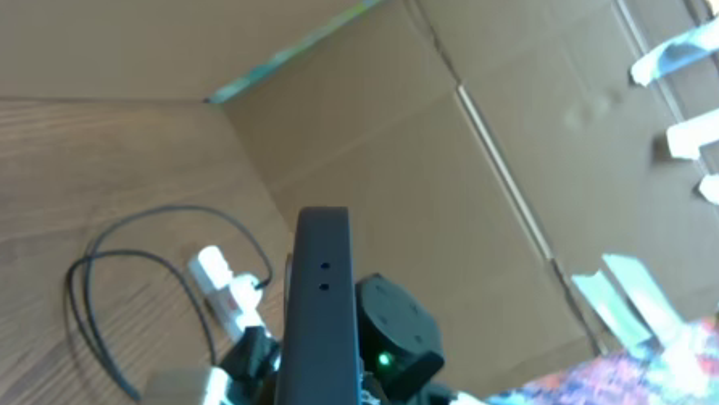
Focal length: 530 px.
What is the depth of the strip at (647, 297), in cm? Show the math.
Physical size: about 19.3 cm
Edges: (618, 255), (676, 338)
Apparent size = sqrt((676 - 618)^2 + (338 - 255)^2) = 101 px
Distance from the camera = focal length * physical size / apparent size = 530 * 19.3 / 101 = 101.3 cm
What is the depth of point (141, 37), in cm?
63.5
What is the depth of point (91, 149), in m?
0.672
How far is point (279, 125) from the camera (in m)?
1.090
